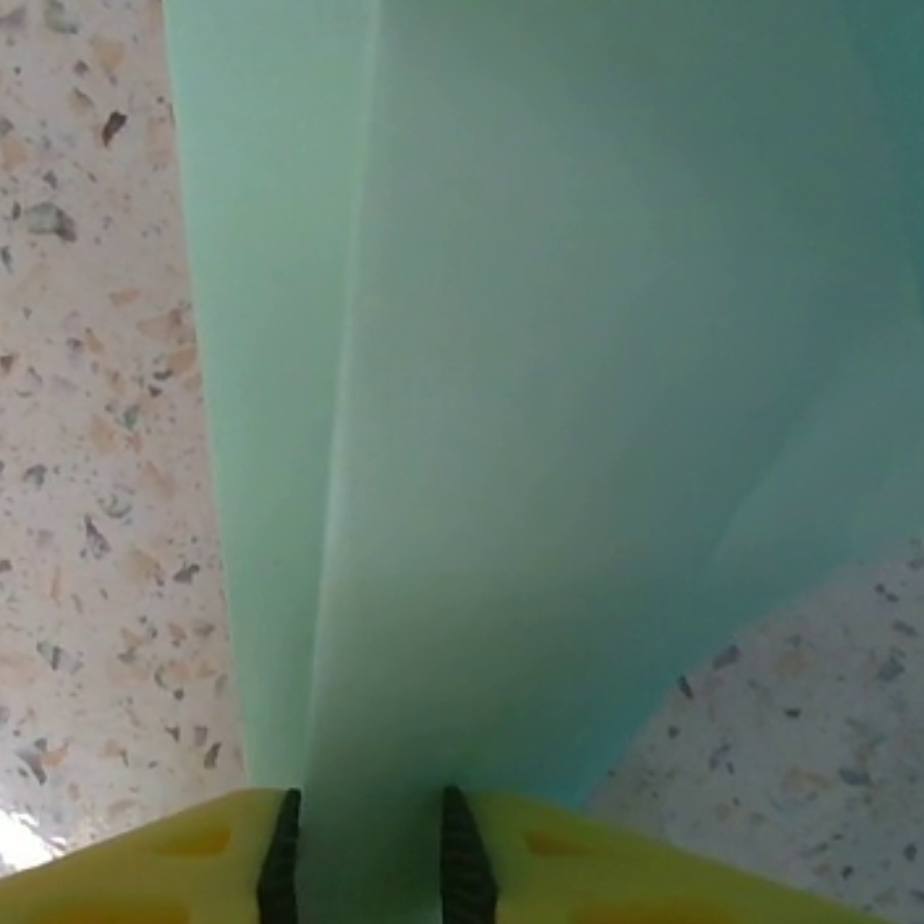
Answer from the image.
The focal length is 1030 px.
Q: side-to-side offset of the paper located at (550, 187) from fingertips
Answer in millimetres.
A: 17 millimetres right
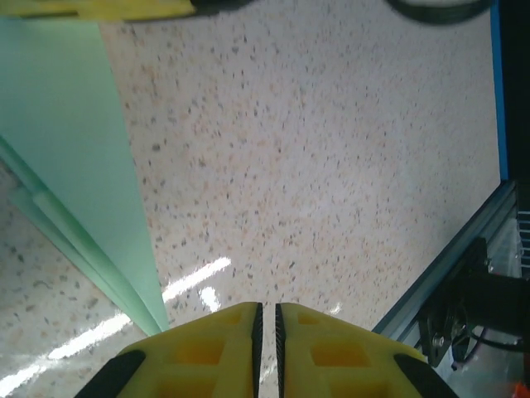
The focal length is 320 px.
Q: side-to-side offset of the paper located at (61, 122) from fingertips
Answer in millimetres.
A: 80 millimetres left
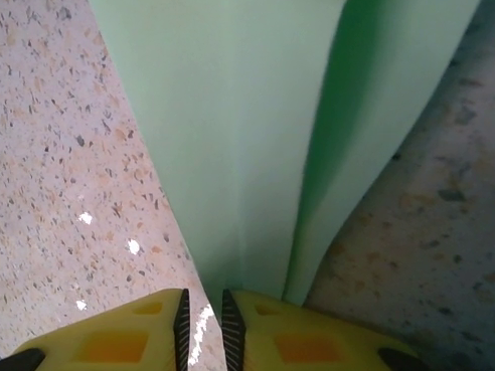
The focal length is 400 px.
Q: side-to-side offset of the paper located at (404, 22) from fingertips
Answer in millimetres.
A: 26 millimetres right
